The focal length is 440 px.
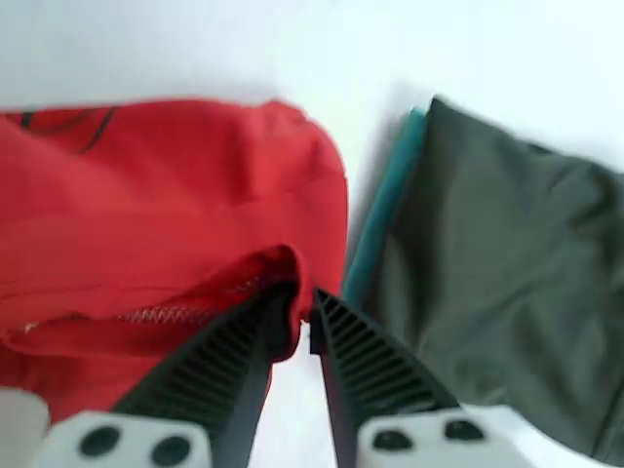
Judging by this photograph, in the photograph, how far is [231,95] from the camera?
249mm

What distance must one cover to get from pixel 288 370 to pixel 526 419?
132mm

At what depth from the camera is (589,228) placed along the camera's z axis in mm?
232

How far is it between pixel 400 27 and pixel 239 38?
0.304 ft

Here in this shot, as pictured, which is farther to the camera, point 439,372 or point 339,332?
point 439,372

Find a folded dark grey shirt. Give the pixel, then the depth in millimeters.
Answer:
(498, 283), 222 millimeters

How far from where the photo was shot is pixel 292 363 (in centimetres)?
26.6

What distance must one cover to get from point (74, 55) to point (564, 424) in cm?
32.2

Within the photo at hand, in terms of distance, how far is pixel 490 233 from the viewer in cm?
22.2

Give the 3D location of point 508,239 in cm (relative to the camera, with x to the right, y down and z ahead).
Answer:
(9.5, 0.3, 22.5)

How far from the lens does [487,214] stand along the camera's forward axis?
0.222m

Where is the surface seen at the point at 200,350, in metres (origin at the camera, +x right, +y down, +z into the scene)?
(-0.027, 0.026, 0.100)

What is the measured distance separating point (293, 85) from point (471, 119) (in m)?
0.100

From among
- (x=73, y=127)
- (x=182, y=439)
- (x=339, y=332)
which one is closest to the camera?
(x=182, y=439)

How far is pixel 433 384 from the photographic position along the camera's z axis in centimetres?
9.1

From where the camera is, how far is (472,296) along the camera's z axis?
0.718ft

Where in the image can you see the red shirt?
[166,224]

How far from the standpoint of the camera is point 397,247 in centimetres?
22.8

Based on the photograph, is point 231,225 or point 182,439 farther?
point 231,225
